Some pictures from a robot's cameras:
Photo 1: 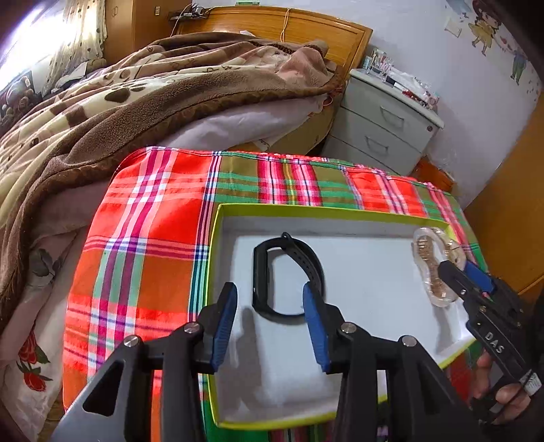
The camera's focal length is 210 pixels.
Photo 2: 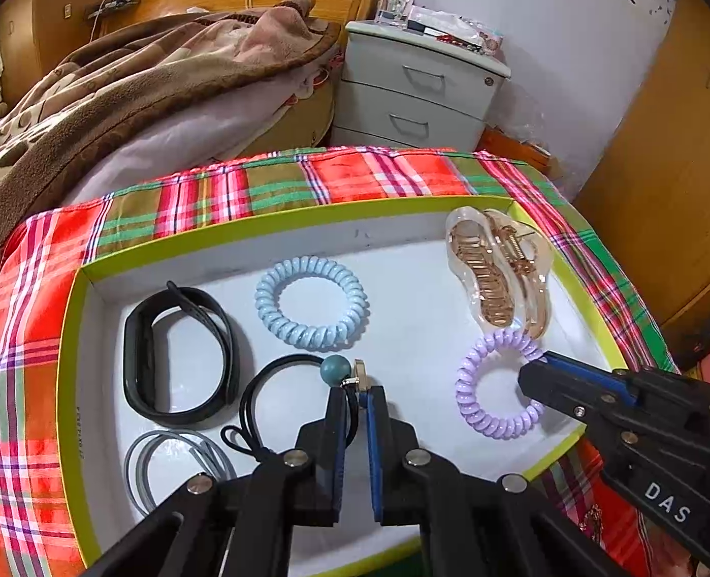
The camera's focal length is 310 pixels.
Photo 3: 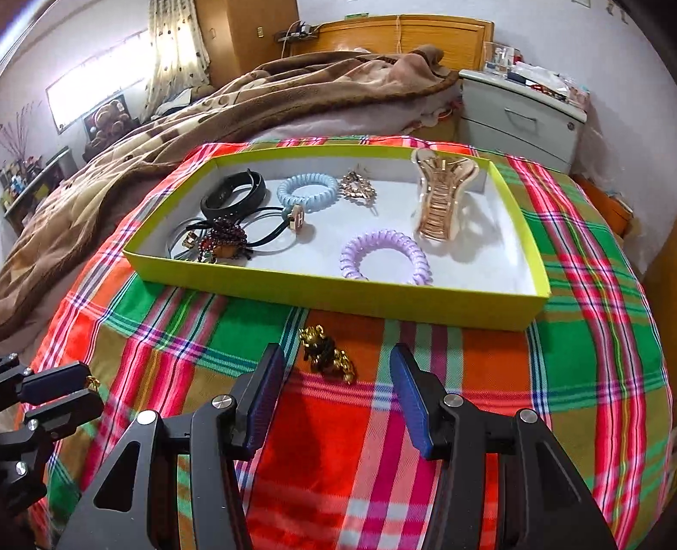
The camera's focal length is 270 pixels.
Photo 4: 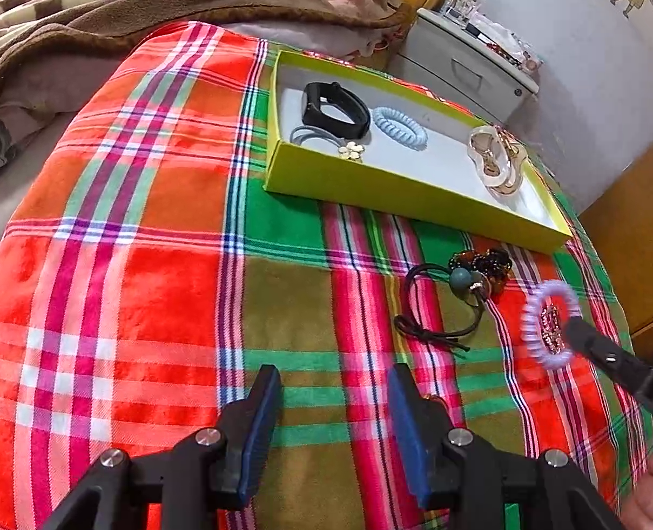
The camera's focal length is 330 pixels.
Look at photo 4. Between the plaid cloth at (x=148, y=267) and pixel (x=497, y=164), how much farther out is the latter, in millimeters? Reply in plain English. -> About 154 millimeters further away.
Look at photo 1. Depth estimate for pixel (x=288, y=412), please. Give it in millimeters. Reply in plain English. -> About 103 millimeters from the camera.
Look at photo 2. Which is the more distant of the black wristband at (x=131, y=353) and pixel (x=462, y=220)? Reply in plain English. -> That's pixel (x=462, y=220).
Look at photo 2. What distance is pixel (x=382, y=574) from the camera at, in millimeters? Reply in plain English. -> Roughly 87 millimeters from the viewpoint.
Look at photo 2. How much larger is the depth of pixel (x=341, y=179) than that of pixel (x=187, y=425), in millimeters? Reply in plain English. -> It's 113 millimeters deeper.
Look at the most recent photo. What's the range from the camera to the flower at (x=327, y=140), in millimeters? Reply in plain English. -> Depth: 227 millimeters.
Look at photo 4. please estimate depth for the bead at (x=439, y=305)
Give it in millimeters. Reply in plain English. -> Maybe 181 millimeters.
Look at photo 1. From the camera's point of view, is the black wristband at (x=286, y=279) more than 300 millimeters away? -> nope
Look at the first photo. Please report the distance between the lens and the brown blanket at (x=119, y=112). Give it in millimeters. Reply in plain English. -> 236 millimeters, roughly.
